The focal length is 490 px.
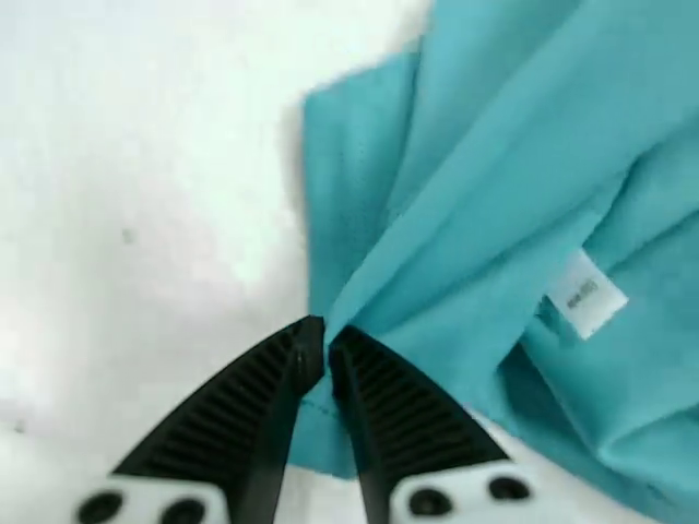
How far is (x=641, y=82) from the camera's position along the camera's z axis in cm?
12.7

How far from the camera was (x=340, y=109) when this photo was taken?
0.160 metres

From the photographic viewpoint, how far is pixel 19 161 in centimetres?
19.8

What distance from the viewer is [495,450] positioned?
0.278 feet

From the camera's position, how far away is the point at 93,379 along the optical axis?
180mm

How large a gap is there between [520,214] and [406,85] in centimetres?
5.7

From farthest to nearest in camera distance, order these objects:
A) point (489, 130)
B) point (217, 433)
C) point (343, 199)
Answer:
point (343, 199) → point (489, 130) → point (217, 433)

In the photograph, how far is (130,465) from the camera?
0.080m

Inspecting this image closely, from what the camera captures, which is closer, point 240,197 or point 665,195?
point 665,195

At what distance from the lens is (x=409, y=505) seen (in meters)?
0.072

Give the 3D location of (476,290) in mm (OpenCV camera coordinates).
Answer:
(35, 8, 137)

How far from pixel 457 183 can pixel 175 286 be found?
0.348 feet

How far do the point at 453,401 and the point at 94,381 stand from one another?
140mm

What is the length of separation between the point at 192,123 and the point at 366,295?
0.099 metres

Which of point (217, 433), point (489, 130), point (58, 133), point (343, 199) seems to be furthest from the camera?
point (58, 133)

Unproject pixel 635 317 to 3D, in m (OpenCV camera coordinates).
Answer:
(0.076, 0.015, 0.132)

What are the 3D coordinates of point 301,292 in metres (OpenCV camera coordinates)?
(-0.016, 0.010, 0.165)

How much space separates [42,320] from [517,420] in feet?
0.565

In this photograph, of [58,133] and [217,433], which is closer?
[217,433]

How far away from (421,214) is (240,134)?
0.081m

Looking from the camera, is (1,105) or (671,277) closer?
(671,277)

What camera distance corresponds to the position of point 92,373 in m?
0.180

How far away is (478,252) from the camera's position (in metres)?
0.137
